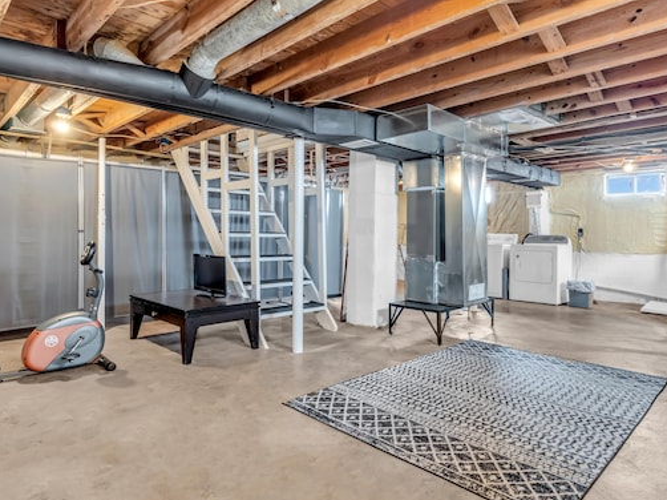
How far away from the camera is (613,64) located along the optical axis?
9.63ft

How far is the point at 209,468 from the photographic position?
2.21 metres

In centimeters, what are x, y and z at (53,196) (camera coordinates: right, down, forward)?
(-338, -65, 524)

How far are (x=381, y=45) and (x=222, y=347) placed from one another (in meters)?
3.21

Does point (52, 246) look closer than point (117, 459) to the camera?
No

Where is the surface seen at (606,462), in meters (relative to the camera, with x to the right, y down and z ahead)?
(1.44, 1.11, 2.26)

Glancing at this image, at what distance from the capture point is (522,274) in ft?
24.4

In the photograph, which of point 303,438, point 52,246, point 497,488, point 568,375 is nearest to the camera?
point 497,488

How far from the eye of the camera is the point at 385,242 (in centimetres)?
544

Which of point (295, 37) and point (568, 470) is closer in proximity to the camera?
point (568, 470)

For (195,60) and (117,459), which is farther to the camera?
(195,60)

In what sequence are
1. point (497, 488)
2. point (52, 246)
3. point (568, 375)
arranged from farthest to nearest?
point (52, 246), point (568, 375), point (497, 488)

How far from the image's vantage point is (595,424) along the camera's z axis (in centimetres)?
271

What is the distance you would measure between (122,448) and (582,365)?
3757mm

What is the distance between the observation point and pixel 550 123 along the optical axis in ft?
14.3

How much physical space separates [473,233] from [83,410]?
159 inches

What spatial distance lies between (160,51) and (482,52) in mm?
2269

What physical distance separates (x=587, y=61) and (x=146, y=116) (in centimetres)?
436

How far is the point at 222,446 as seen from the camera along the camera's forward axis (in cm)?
243

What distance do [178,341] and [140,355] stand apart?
585 millimetres

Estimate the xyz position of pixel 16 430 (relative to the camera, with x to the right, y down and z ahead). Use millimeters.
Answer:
(-1903, 1081, 2632)

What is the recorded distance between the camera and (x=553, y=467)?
86.9 inches

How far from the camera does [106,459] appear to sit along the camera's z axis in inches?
90.6
